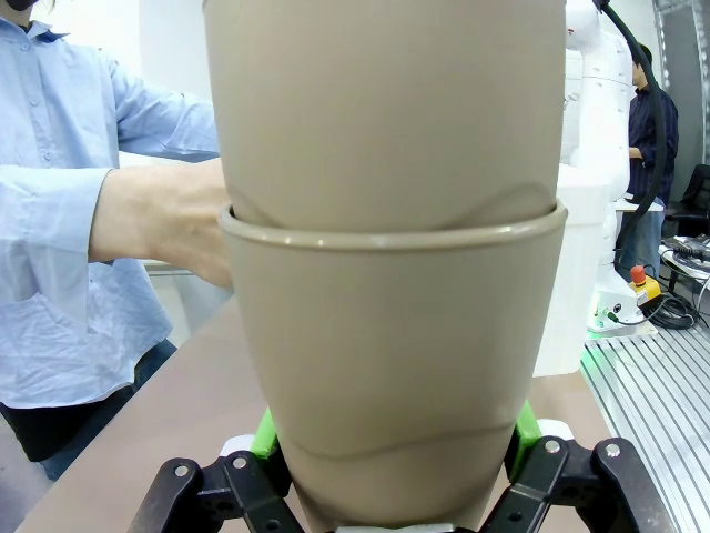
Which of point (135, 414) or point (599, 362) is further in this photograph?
point (599, 362)

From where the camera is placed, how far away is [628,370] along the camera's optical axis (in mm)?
653

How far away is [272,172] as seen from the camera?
6.3cm

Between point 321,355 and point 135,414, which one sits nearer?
point 321,355

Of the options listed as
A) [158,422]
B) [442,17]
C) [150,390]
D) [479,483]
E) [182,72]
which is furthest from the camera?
[182,72]

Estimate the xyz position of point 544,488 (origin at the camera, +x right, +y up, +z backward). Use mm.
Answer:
(43, -47, -80)

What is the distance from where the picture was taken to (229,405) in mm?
469

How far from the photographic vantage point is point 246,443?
108 mm

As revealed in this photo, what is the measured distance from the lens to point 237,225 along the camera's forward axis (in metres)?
0.07

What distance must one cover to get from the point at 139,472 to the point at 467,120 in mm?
457

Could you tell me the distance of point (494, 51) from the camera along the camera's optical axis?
5.1cm

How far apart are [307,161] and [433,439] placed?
61 mm

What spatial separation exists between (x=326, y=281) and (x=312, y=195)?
0.55 inches

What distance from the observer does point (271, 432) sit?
113 millimetres

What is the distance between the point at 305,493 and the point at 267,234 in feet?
0.25

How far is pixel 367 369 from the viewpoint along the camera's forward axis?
7.2cm

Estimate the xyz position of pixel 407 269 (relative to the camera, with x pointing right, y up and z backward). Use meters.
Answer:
(0.007, 0.003, -0.063)

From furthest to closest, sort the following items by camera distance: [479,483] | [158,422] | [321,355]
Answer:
[158,422] > [479,483] > [321,355]

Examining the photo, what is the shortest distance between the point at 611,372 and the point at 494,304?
758 mm

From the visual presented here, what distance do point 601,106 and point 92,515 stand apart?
1.00 metres

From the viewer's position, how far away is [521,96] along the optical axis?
0.06m

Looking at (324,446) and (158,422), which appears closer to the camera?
(324,446)

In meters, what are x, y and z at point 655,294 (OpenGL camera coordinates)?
(0.717, -0.018, -0.805)
